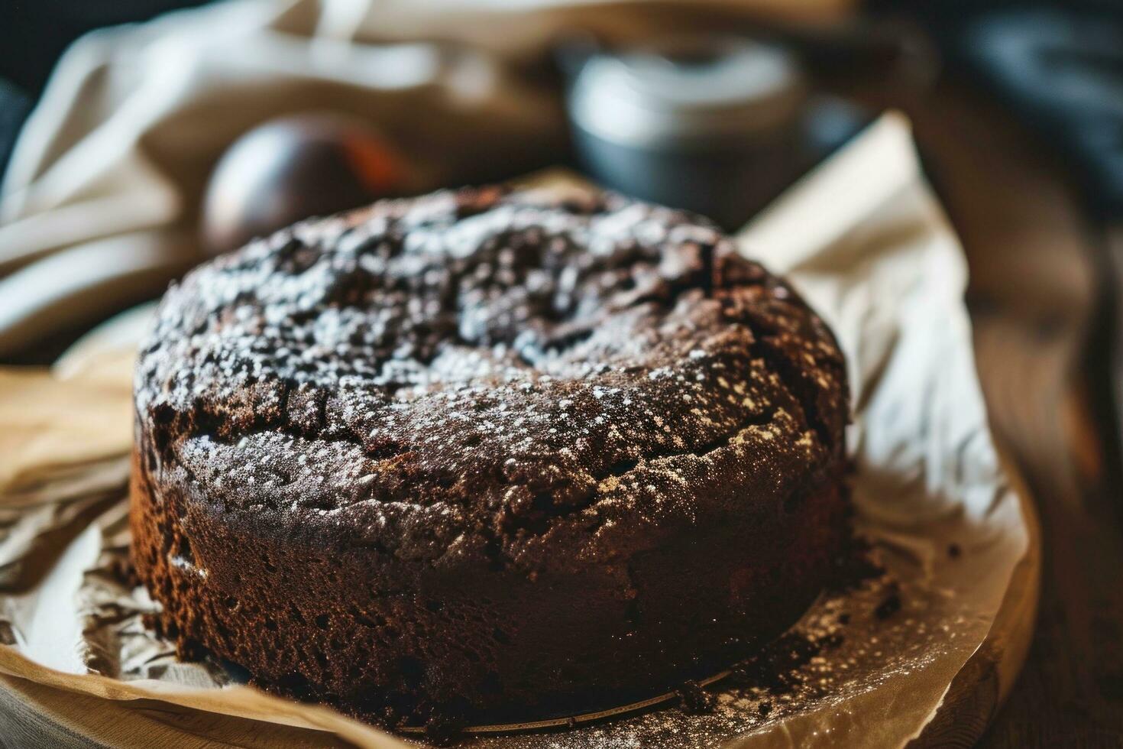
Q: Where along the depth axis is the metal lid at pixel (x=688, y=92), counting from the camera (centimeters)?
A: roughly 68.1 centimeters
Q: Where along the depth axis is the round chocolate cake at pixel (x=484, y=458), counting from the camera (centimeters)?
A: roughly 46.3 centimeters
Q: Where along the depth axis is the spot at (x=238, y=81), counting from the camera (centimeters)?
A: roughly 70.9 centimeters
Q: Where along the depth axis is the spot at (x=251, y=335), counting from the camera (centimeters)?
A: roughly 49.5 centimeters
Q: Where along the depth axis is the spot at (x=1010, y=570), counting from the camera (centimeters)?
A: roughly 49.9 centimeters
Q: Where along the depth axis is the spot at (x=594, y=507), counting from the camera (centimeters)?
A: roughly 46.0 centimeters
